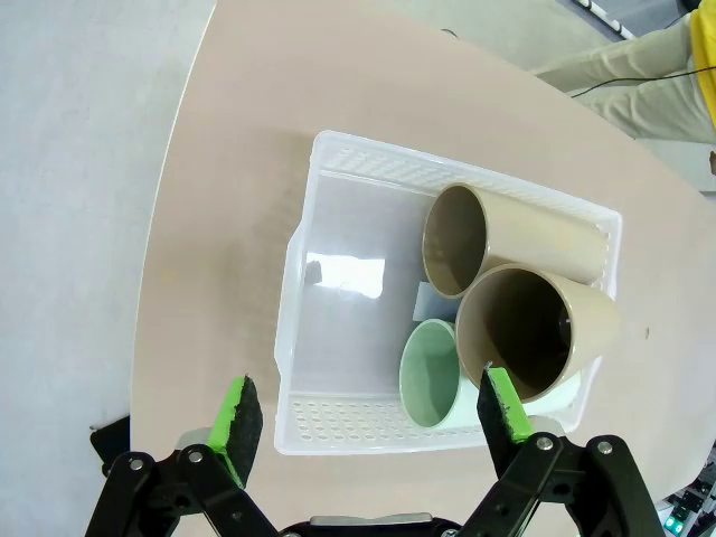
Give me the depth of the point at column 252, row 184. Give it in centimeters.
=> Around 27.5 cm.
Which object, the point at column 624, row 383 or the point at column 149, row 436, has more distance to the camera?
=> The point at column 624, row 383.
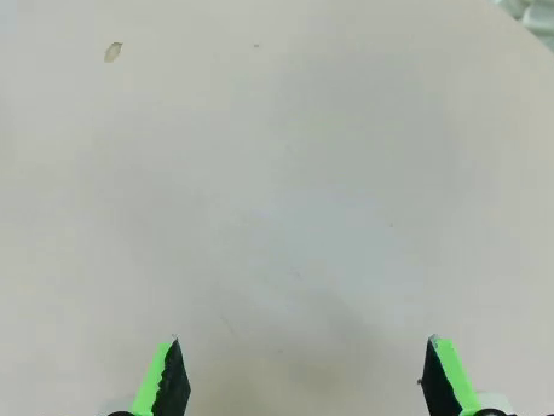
Give me the depth of the point at column 442, row 276. Give it in centimeters.
=> Around 26.4 cm.
Which object, the point at column 133, row 296 or the point at column 416, row 119, has more distance to the camera?
=> The point at column 416, row 119.
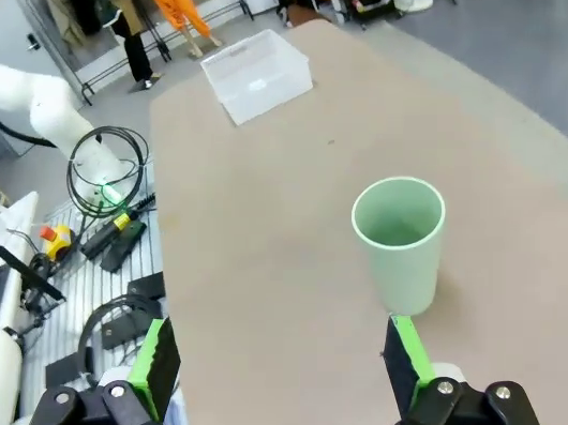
Give me the depth of the point at column 206, row 222. Give it in centimeters.
=> Around 66.9 cm.
Which object, the point at column 94, row 244 or the point at column 181, row 51, has more distance to the camera?
=> The point at column 181, row 51.
